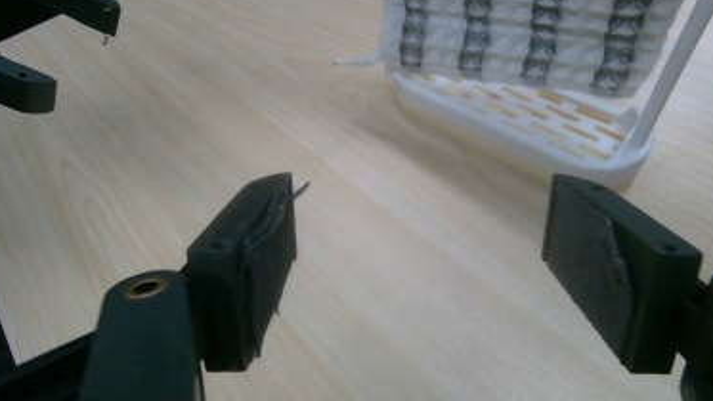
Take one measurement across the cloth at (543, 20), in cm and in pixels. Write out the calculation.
Actual size ≈ 13.5 cm
Edges: (383, 20), (671, 20)
Size in pixels = 671 - 383 = 288 px
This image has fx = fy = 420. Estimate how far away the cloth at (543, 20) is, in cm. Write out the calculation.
Distance = focal length × actual size / size in pixels = 420 × 13.5 / 288 = 19.7 cm
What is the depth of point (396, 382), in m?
0.185
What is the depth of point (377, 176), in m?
0.260
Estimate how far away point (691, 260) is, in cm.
6.6
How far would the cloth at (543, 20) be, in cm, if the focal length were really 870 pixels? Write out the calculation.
Distance = focal length × actual size / size in pixels = 870 × 13.5 / 288 = 40.8 cm
